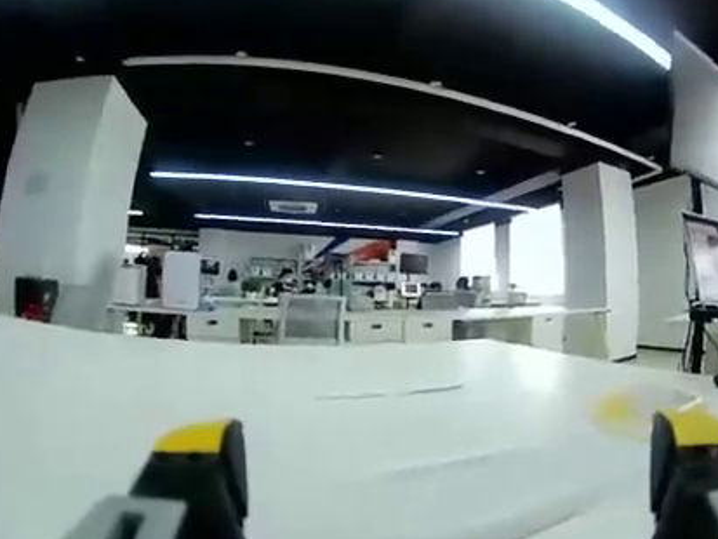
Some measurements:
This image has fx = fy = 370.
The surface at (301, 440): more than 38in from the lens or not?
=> No.
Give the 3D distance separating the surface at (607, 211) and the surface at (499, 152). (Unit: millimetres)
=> Around 1573mm.
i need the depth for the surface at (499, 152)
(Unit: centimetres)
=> 415.2cm.
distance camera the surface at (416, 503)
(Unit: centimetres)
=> It's 28.8cm away.
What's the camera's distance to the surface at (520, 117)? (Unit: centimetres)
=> The depth is 317.4cm.
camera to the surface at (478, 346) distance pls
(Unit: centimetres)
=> It's about 122.5cm away.
